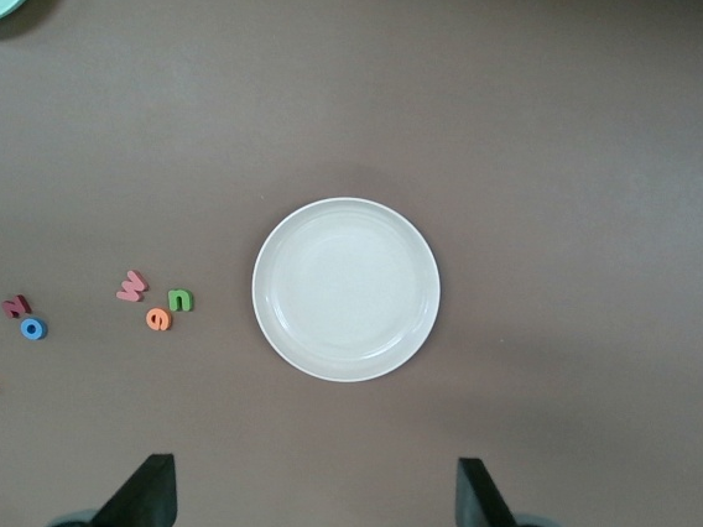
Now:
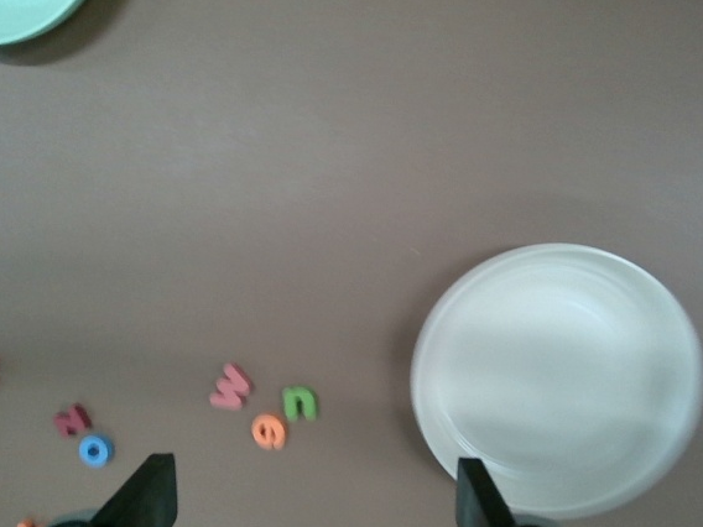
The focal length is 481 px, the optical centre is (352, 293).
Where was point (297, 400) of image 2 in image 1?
[178, 298]
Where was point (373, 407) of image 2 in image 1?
[230, 305]
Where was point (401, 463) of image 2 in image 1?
[249, 345]
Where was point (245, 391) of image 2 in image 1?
[142, 290]
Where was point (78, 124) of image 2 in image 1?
[24, 88]
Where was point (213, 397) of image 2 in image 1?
[119, 294]
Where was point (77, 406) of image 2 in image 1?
[20, 296]
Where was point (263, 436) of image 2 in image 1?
[153, 322]
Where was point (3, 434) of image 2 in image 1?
out of view
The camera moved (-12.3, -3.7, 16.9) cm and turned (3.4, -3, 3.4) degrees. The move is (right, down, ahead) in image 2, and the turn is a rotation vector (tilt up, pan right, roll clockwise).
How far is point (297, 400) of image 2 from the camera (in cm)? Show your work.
In image 1: (178, 298)
Lens distortion: small
Corrected for the turn = (178, 298) rotated by (-3.4, 3, -3.4) degrees = (207, 336)
Shift in x = 207 - 297 = -90 px
Pixels from centre = 207 - 352 = -145 px
Depth = (focal length * move right - pixels from centre * move ahead) / shift = (481 * (-12.3) - (-145) * 16.9) / (-90) = (-5916.3 - (-2450.5)) / (-90) = -3465.8 / (-90) = 38.5 cm
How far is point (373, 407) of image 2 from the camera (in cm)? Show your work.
In image 1: (230, 305)
Lens distortion: small
Corrected for the turn = (230, 305) rotated by (-3.4, 3, -3.4) degrees = (258, 340)
Shift in x = 258 - 373 = -115 px
Pixels from centre = 258 - 352 = -94 px
Depth = (focal length * move right - pixels from centre * move ahead) / shift = (481 * (-12.3) - (-94) * 16.9) / (-115) = (-5916.3 - (-1588.6)) / (-115) = -4327.7 / (-115) = 37.6 cm
